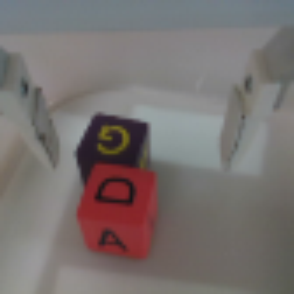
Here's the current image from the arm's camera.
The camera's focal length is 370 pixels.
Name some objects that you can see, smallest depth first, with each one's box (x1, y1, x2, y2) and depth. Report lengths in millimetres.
red letter cube: [77, 164, 158, 259], 183 mm
dark purple letter cube: [77, 112, 150, 182], 213 mm
white tray: [0, 88, 294, 294], 217 mm

